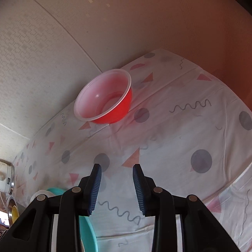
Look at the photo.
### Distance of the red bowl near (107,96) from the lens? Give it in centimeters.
24.9cm

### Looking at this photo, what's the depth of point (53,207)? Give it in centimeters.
5.4cm

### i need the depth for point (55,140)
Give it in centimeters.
27.5cm

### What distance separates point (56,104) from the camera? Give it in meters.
0.343m

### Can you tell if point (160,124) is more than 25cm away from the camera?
no

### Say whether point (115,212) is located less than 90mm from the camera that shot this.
no

